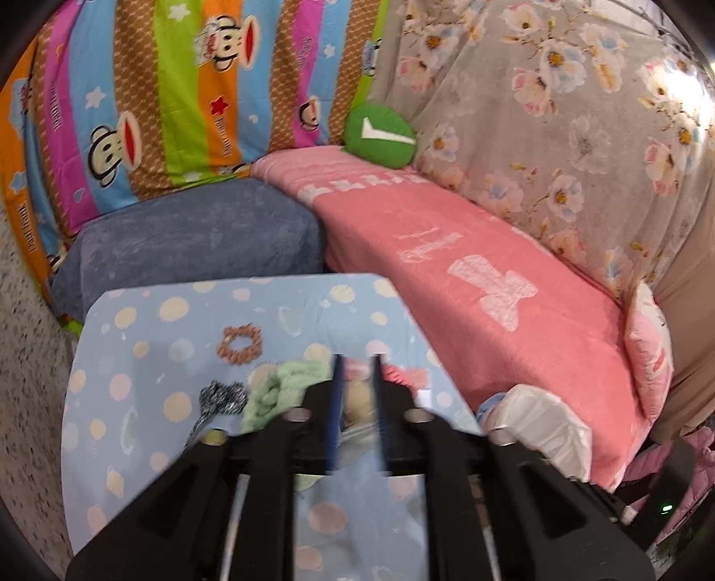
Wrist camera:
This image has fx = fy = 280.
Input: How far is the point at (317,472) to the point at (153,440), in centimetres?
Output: 36.0 centimetres or so.
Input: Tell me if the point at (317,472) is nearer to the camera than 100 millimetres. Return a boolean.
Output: True
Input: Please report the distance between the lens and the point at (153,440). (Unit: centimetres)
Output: Roughly 25.5 centimetres from the viewpoint.
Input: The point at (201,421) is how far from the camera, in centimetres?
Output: About 29.2 centimetres from the camera.
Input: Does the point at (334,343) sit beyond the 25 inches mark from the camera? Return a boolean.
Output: False
